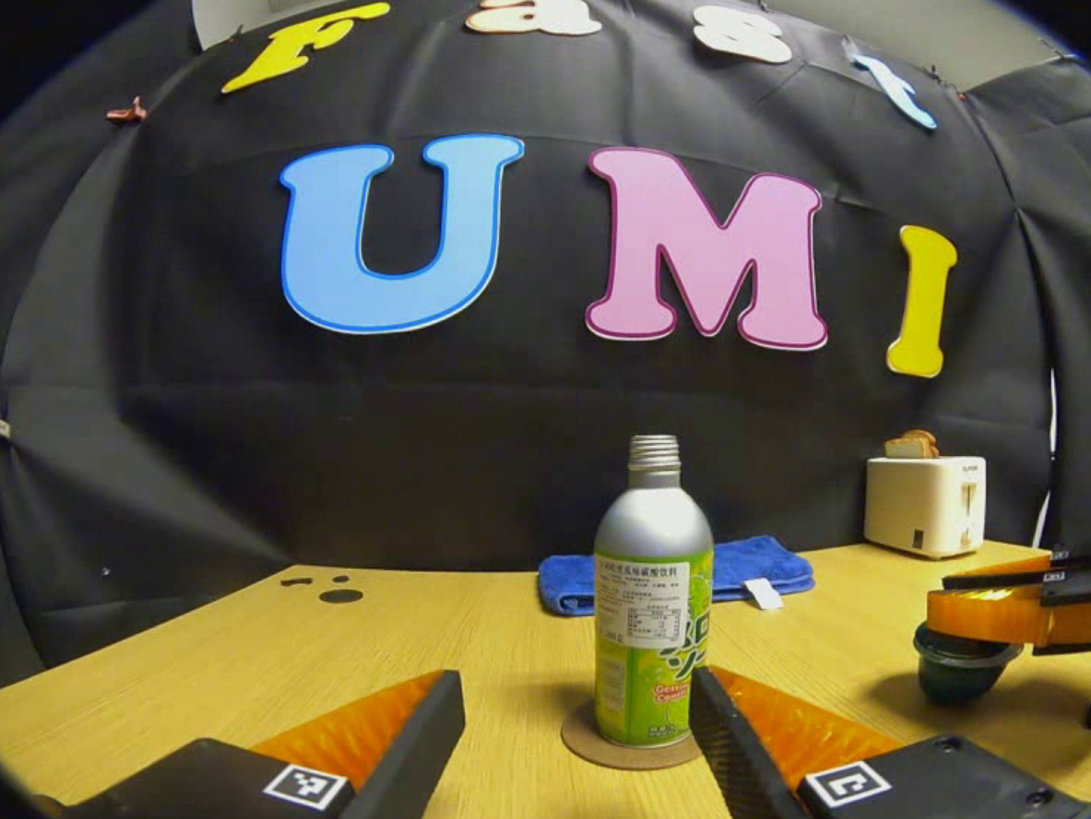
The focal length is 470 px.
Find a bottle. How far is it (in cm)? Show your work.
Location: (652, 535)
Edge pixels: (595, 591), (711, 591)
Span in pixels = 711 - 595 = 116 px
Physical span ~ 5.4 cm
Distance = focal length * physical span / span in pixels = 470 * 5.4 / 116 = 21.9 cm
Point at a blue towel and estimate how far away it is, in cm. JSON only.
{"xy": [757, 557], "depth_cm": 57.5}
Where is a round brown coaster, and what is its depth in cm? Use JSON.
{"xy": [592, 747], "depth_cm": 21.5}
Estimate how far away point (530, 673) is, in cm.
32.4
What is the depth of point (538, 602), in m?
0.494
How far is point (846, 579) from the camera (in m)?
0.513
